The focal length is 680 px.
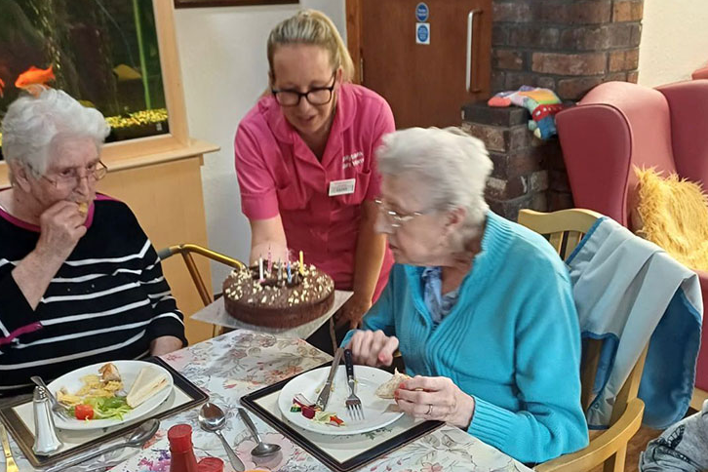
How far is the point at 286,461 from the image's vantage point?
1121 mm

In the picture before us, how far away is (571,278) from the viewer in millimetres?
1456

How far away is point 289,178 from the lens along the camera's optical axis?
2.03 meters

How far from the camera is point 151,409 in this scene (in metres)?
1.27

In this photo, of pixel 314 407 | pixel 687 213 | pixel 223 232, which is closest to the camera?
pixel 314 407

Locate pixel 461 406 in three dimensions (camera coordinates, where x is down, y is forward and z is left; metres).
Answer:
(0.31, 1.21, -0.19)

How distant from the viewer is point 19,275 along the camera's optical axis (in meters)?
1.55

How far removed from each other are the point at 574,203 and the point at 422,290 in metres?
1.44

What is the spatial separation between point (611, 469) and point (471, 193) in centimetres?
71

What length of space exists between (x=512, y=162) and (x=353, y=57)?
136 centimetres

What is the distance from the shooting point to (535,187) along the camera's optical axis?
296cm

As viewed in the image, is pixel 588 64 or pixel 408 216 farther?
pixel 588 64

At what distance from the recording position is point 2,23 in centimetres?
242

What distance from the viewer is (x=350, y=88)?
2.01 meters

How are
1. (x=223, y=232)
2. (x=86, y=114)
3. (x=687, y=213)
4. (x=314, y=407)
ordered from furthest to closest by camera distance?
(x=223, y=232)
(x=687, y=213)
(x=86, y=114)
(x=314, y=407)

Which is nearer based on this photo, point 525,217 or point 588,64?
point 525,217

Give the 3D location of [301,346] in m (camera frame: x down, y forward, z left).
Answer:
(0.25, 1.55, 0.12)

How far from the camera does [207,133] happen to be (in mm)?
3418

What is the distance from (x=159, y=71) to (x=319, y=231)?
114cm

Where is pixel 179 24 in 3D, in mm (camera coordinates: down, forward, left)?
(-986, 3194, 812)

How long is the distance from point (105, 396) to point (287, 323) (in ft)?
1.28

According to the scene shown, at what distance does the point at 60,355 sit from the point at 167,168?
1.31 metres

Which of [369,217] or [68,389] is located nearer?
[68,389]
